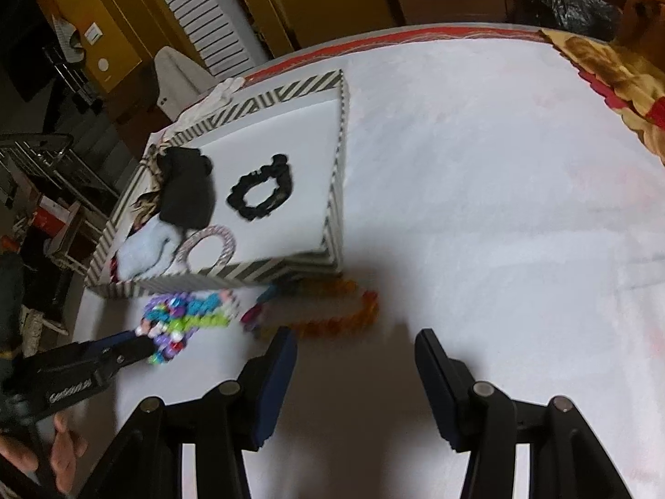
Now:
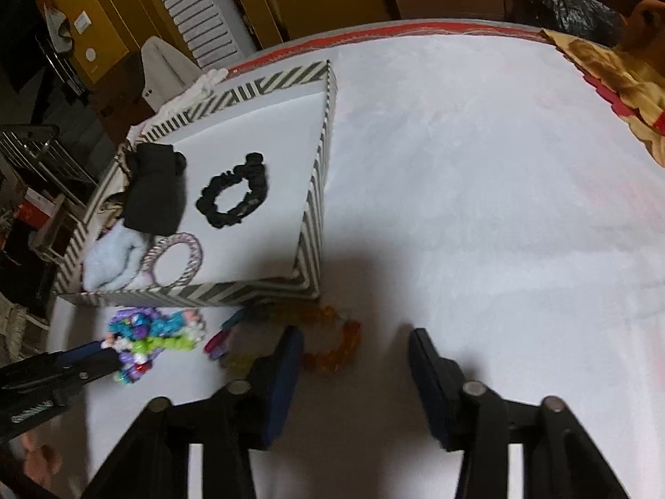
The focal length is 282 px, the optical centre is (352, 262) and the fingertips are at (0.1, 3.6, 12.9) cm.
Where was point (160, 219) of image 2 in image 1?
[193, 214]
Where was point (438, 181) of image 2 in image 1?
[442, 175]
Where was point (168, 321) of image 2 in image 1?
[204, 301]
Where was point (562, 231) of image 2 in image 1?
[555, 214]
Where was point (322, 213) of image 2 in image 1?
[342, 204]
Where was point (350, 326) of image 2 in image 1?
[369, 295]
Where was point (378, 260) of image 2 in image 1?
[391, 242]
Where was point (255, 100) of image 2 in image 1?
[274, 107]
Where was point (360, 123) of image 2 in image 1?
[371, 126]
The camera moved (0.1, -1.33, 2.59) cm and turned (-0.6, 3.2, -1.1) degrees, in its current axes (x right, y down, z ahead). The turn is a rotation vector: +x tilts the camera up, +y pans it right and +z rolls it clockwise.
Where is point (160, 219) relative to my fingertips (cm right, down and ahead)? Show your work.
Same point in image 1: (193, 214)
Lens distortion: noticeable, but triangulation still works here
Without the rotation = (193, 214) rotated by (0.6, -3.2, 1.1) degrees = (172, 206)
Shift in y = 206 - 219 = -13 px
Pixels from centre = 206 - 262 = -56 px
Depth = (focal length * move down - pixels from centre * move ahead) / shift = (282 * (-1.33) - (-56) * 2.59) / (-13) = (-375.06 - (-145.04)) / (-13) = -230.02 / (-13) = 17.7 cm
Right of the camera: about -14.8 cm
Down from the camera: about -3.2 cm
Offset = (right, down, depth) - fingertips = (-14.8, -3.2, 17.7) - (0.1, 3.6, 12.9) = (-14.9, -6.8, 4.8) cm
Between the fingers? no
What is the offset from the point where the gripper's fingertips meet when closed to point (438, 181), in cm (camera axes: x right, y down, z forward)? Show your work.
Same point in image 1: (442, 175)
Lens distortion: too large to triangulate
Depth: about 16.9 cm
Right of the camera: about 5.5 cm
Down from the camera: about -5.2 cm
Offset = (right, down, depth) - fingertips = (5.5, -5.2, 16.9) - (0.1, 3.6, 12.9) = (5.4, -8.8, 4.0) cm
Between the fingers? no
